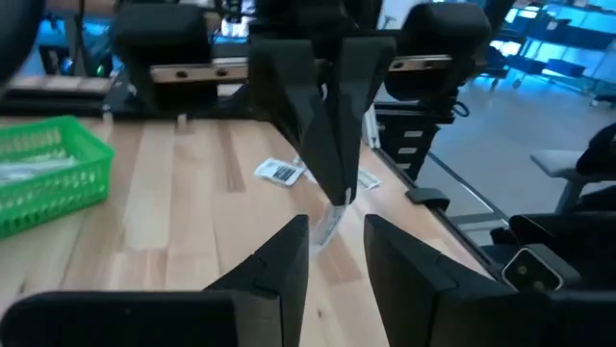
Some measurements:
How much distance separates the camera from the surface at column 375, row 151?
Approx. 55.0 cm.
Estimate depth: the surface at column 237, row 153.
Approx. 47.0 cm.
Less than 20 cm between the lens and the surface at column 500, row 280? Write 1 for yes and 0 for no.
0
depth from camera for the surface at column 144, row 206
Approx. 34.1 cm.
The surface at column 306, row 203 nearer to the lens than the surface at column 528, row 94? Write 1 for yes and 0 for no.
1
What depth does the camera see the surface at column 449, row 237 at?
Approx. 37.8 cm.
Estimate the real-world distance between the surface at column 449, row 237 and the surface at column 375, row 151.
Approx. 21.5 cm.
